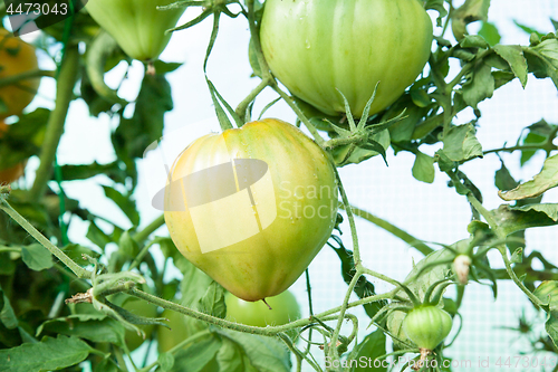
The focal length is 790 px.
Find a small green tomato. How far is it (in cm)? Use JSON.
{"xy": [427, 326], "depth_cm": 34.8}
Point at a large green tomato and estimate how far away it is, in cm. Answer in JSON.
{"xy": [251, 206], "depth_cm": 37.0}
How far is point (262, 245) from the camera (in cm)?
37.3
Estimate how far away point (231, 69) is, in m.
0.453
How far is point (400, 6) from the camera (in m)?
0.403
